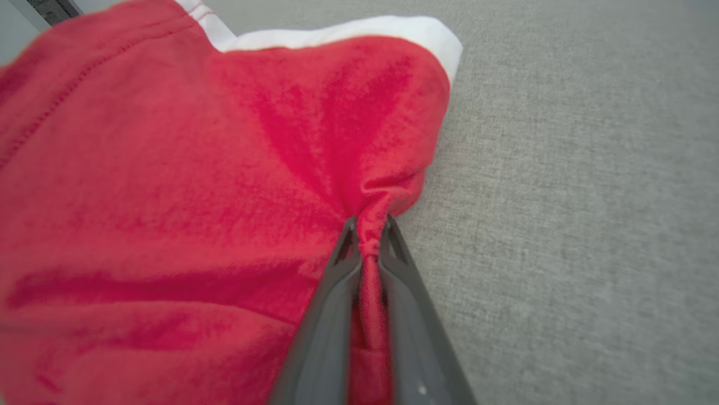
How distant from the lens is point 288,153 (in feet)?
0.369

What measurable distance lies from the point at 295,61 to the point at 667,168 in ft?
0.511

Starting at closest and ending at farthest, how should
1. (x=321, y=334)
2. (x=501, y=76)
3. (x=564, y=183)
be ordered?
1. (x=321, y=334)
2. (x=564, y=183)
3. (x=501, y=76)

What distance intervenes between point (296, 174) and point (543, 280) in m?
0.093

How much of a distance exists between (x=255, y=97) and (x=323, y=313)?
4.00 inches

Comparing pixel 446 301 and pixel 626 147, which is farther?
pixel 626 147

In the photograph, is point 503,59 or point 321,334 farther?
point 503,59

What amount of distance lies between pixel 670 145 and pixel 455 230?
0.097 m

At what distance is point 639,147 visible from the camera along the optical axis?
0.351 ft

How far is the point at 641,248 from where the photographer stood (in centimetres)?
8.7

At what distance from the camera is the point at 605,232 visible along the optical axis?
0.091 metres

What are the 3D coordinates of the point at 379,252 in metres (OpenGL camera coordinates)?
(0.006, -0.015, -0.082)

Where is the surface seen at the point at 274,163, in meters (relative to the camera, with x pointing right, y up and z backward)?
(-0.034, 0.015, -0.112)

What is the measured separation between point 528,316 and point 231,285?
92mm

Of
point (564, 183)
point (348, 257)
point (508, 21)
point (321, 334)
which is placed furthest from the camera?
point (508, 21)

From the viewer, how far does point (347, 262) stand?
0.079m

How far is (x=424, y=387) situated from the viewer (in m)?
0.052

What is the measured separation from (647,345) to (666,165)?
0.234 ft

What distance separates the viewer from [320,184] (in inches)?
4.19

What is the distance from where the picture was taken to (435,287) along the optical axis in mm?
90

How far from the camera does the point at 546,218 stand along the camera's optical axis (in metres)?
0.096

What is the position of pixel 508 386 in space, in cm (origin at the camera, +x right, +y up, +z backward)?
(4.1, -5.0, -7.4)

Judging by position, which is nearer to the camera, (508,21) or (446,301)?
(446,301)
